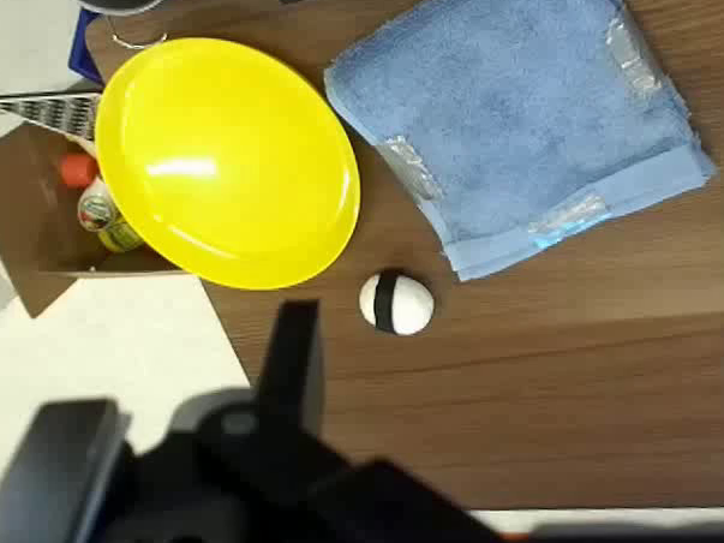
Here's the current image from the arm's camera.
Camera-to-surface at 185,115 range? (in cm) Digits only.
58.6
Given the surface at 221,358 and the surface at 150,167, return the one farther from the camera.
surface at 221,358
Estimate depth: the surface at 297,90. (in cm) Digits only.
54.5
Does the surface at 554,464 or the surface at 627,322 sit farther from the camera?
surface at 554,464
Work out how far the surface at 95,304 is from the camera's viewpoint. (in cm) Digits only.
148.2
